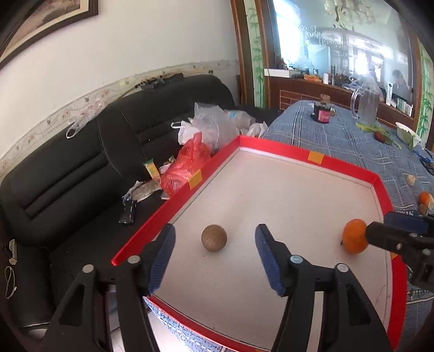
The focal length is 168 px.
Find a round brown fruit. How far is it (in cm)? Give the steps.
Position in the image: (214, 237)
Edges: (204, 247), (223, 228)
Apparent size = √((223 - 204)² + (247 - 228)²) = 27 px
Real size ≈ 2.3 cm
Distance from the camera = focal length · real size / apparent size = 168 · 2.3 / 27 = 14.3 cm
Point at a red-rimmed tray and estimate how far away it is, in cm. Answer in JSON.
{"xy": [281, 148], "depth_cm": 25.1}
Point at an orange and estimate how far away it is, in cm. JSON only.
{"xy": [353, 236], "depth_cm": 10.8}
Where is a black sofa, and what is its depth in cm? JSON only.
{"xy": [76, 162], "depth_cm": 61.5}
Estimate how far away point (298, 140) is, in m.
0.320
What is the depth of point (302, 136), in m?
0.336
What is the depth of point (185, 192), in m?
0.176
